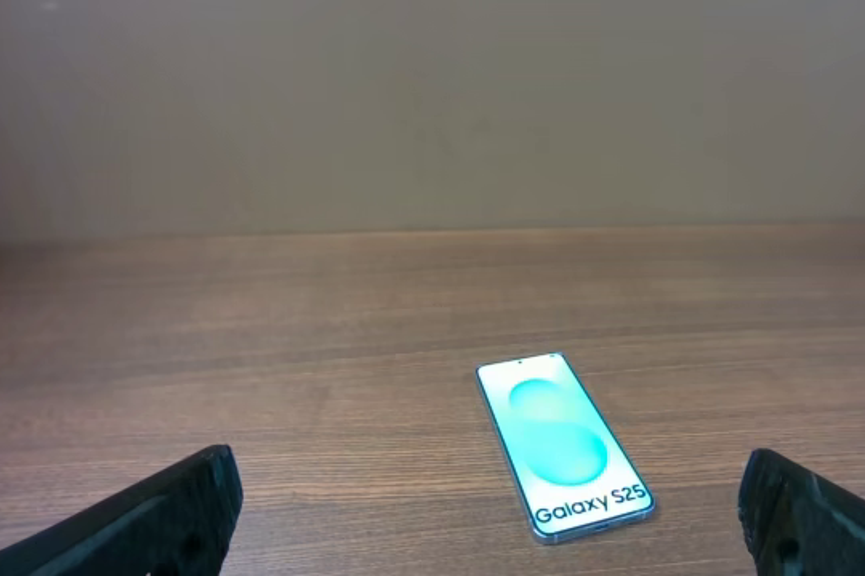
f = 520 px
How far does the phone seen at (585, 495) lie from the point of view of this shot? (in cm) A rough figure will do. About 29 centimetres.
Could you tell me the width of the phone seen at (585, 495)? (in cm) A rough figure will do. I'd say 7 centimetres.
